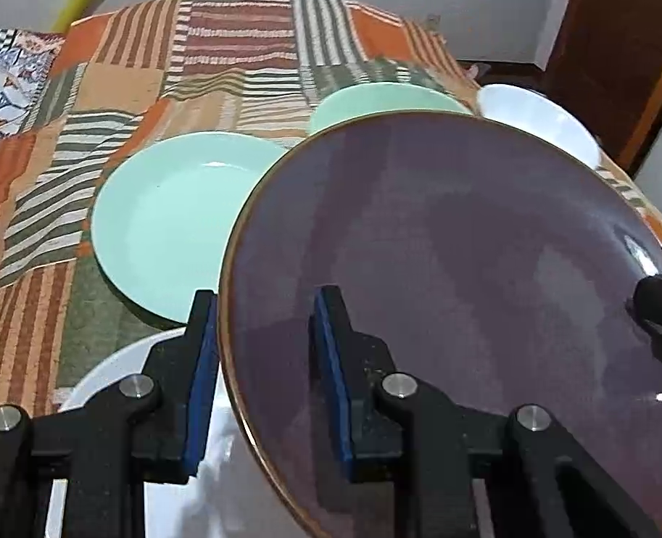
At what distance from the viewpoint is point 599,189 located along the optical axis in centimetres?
16.4

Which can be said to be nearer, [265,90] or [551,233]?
[551,233]

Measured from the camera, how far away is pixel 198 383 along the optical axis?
85 millimetres

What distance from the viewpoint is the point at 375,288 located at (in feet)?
0.450

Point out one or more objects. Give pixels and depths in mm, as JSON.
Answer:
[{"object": "purple plate", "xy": [452, 299], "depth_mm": 145}]

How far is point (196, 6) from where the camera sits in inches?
25.36

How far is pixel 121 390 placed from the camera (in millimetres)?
73

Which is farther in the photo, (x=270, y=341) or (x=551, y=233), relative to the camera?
(x=551, y=233)

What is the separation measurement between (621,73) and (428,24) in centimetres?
100.9

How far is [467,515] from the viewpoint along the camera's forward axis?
0.057 meters

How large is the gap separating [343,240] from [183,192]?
243 millimetres

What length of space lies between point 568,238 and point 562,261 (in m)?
0.010

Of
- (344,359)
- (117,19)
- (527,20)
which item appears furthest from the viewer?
(527,20)

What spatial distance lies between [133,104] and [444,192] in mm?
494

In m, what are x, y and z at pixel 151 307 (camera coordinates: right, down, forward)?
(-0.110, 0.027, 0.263)

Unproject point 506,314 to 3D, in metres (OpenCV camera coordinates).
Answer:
(0.062, 0.018, 0.150)

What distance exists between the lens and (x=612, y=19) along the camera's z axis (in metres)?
1.609

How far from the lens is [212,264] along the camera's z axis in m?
0.307
